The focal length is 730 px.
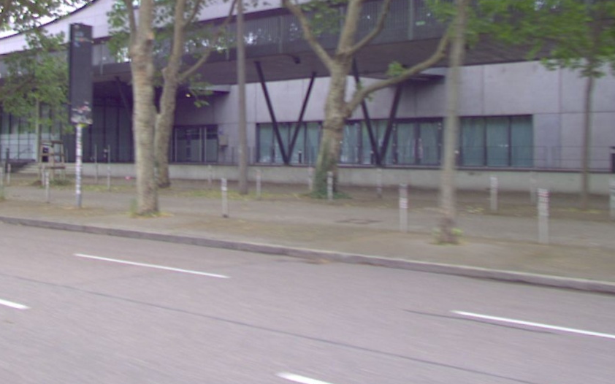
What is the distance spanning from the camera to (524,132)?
38.1 metres

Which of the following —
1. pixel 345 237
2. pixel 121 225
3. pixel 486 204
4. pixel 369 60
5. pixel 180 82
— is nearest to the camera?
pixel 345 237

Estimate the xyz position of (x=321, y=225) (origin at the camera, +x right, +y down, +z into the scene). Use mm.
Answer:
(235, 672, 15334)

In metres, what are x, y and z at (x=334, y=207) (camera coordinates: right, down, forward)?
(0.63, 0.39, 19.53)

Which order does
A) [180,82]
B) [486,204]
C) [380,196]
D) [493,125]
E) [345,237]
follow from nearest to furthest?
[345,237]
[486,204]
[380,196]
[180,82]
[493,125]

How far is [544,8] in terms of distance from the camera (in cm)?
2000

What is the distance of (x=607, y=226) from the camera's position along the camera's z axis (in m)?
15.2

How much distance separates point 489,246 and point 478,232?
7.58 feet

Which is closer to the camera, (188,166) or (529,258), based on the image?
(529,258)

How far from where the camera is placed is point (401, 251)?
1179 centimetres

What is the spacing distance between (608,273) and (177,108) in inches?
1728

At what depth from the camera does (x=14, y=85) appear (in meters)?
35.8

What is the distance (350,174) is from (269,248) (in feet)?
54.4

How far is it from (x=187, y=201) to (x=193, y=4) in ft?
30.6

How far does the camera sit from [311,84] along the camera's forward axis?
44694 mm

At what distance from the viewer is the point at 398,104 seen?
111ft

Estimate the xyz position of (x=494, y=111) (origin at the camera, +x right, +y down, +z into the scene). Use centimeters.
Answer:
(929, -405, 3843)

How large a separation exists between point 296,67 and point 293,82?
9.85 meters

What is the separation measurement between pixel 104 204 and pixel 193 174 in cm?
1370

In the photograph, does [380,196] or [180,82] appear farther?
[180,82]

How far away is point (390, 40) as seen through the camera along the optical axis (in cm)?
2789

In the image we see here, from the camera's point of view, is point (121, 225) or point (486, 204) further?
point (486, 204)

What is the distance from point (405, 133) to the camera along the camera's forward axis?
41551 millimetres
